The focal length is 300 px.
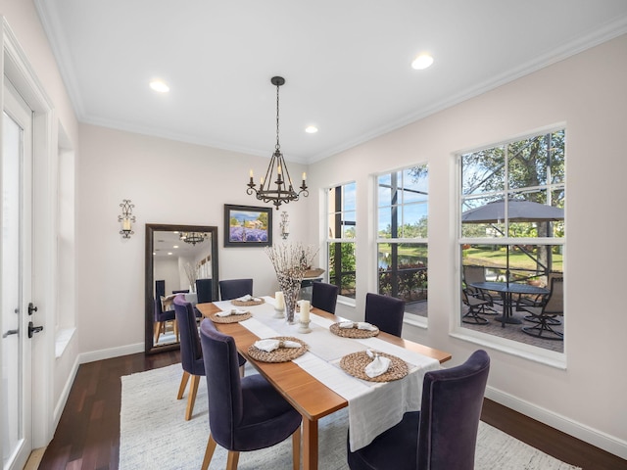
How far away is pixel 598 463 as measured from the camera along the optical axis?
6.26 ft

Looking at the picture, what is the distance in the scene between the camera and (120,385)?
2.91 m

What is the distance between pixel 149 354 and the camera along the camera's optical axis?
12.0 ft

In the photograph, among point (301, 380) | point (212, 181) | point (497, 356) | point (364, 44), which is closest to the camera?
point (301, 380)

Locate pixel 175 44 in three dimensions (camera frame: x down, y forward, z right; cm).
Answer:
(-141, 218, -102)

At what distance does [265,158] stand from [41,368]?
363cm

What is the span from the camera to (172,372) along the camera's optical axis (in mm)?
3199

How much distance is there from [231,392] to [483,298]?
2.58 m

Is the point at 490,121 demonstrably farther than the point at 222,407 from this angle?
Yes

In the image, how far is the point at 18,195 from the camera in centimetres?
188

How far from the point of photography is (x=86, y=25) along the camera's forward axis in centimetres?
200

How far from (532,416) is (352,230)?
114 inches

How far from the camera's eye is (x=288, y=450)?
6.61ft

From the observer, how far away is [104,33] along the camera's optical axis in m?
2.07

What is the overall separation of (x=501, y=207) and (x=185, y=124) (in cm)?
363

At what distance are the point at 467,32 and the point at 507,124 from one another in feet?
3.00

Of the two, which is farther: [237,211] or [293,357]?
[237,211]

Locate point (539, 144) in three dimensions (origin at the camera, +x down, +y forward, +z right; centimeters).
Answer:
(-77, 251, 192)

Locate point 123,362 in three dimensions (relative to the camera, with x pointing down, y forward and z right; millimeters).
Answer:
(1485, 3430, -2201)

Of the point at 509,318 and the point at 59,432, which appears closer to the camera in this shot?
the point at 59,432

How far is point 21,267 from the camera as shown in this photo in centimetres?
192

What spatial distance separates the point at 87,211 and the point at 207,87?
2.08 meters

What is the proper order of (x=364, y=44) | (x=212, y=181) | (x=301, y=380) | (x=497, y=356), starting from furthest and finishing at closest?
(x=212, y=181) > (x=497, y=356) > (x=364, y=44) > (x=301, y=380)
